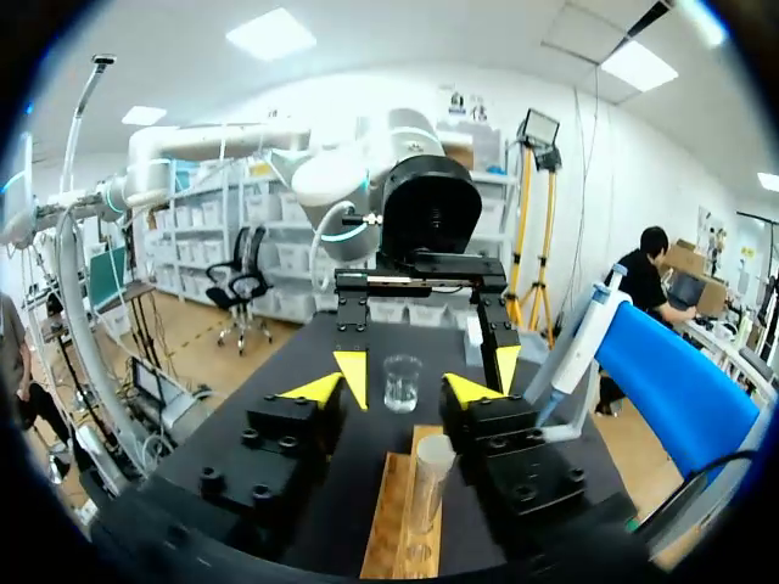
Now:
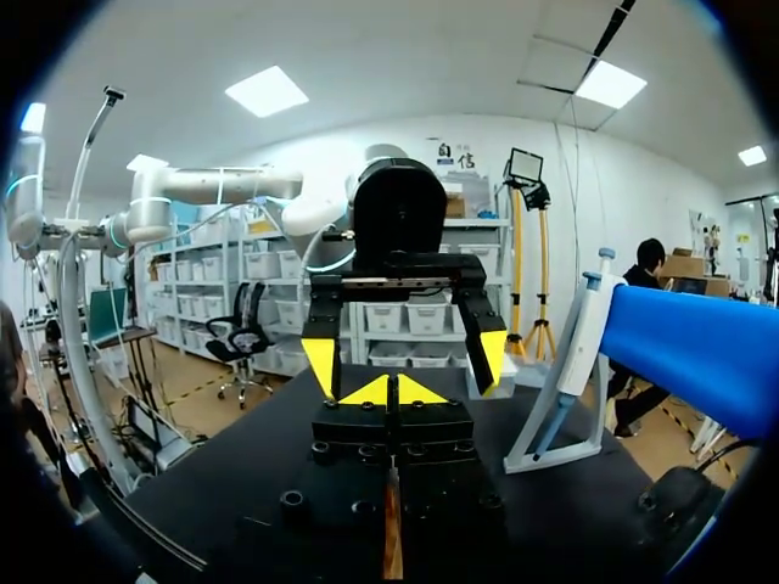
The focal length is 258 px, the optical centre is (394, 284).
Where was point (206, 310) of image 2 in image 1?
[205, 256]
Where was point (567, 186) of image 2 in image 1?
[580, 154]
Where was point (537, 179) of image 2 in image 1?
[551, 143]
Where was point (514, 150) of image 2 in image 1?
[530, 111]
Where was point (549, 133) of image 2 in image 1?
[568, 98]
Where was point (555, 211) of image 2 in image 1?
[565, 176]
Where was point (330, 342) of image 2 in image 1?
[362, 354]
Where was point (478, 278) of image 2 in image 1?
[499, 285]
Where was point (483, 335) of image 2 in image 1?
[499, 349]
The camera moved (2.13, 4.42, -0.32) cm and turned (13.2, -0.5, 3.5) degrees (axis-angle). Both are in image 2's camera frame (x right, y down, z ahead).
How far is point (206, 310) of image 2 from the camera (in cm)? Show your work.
Match in image 1: (205, 256)
Lens distortion: too large to triangulate
Depth ~ 227.0 cm
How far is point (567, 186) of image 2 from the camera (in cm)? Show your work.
Match in image 1: (580, 154)
Lens distortion: too large to triangulate
Depth ~ 202.1 cm
